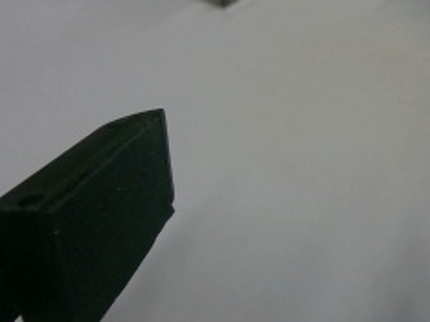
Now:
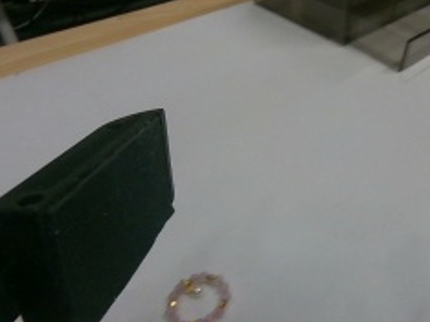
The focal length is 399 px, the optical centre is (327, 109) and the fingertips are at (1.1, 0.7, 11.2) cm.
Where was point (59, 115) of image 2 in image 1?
out of view
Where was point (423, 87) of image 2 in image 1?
[252, 22]
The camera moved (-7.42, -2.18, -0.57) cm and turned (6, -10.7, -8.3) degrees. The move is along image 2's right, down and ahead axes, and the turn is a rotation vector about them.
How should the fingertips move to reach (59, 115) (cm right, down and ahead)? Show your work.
In image 1: out of view, so can't triangulate
Depth by eye ≈ 26.8 cm
Right of the camera = (x - centre x) * depth / focal length = (59 - 327) * 26.8 / 399 = -18.0 cm
Down from the camera = (y - centre y) * depth / focal length = (115 - 109) * 26.8 / 399 = 0.4 cm
From the fingertips = (right, down, depth) - fingertips = (-18.0, 0.4, 26.8) - (1.1, 0.7, 11.2) = (-19.1, -0.3, 15.6) cm
Is that point where the fingertips would close? no
